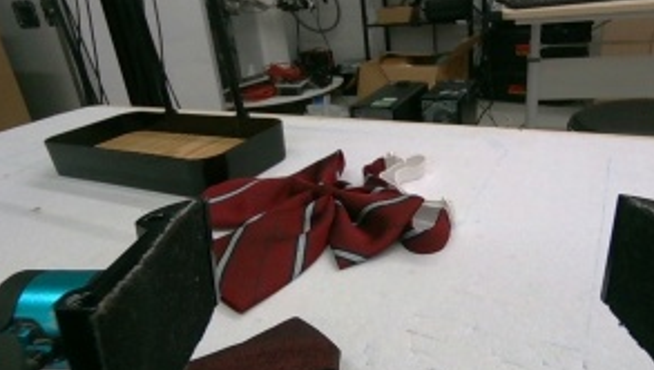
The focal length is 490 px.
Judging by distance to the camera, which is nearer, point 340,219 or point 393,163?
point 340,219

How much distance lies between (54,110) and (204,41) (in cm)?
74.5

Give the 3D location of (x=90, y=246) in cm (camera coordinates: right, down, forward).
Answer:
(-14.2, 3.7, 30.0)

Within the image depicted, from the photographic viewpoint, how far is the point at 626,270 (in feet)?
0.296

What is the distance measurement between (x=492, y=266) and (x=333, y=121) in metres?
0.292

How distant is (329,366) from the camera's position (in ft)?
0.475

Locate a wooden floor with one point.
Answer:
(164, 145)

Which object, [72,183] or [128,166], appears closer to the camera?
[128,166]

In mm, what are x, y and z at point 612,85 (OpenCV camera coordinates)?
(1008, -351, 1654)

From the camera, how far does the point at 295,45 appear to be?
369.6 centimetres

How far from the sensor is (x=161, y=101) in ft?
4.917

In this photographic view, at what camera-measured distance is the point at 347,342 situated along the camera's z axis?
7.58 inches

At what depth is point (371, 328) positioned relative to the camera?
19.8 centimetres

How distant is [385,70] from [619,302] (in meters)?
2.696

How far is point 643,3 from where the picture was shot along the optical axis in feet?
3.862

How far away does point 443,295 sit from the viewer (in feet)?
0.695

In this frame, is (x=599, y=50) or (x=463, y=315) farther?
(x=599, y=50)

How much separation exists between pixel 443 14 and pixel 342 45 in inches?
37.34

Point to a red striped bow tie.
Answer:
(304, 228)
